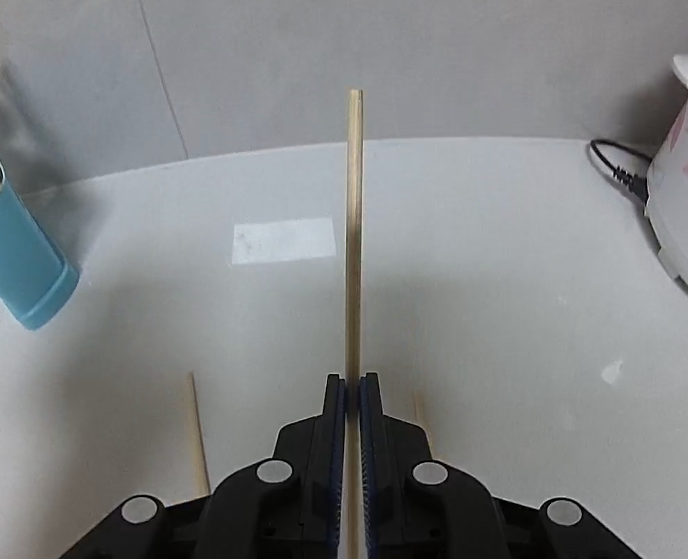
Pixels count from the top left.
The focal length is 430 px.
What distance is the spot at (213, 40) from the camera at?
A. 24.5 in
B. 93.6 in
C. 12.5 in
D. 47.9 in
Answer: C. 12.5 in
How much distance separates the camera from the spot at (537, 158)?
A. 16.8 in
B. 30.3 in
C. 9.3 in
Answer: A. 16.8 in
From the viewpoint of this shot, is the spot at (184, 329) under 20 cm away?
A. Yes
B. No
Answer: B. No
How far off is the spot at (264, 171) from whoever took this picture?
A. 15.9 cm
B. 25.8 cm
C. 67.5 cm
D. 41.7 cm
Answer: D. 41.7 cm
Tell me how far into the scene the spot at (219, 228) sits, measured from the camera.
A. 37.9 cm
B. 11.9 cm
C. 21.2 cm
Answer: A. 37.9 cm
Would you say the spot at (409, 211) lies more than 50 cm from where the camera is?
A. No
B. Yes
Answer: A. No
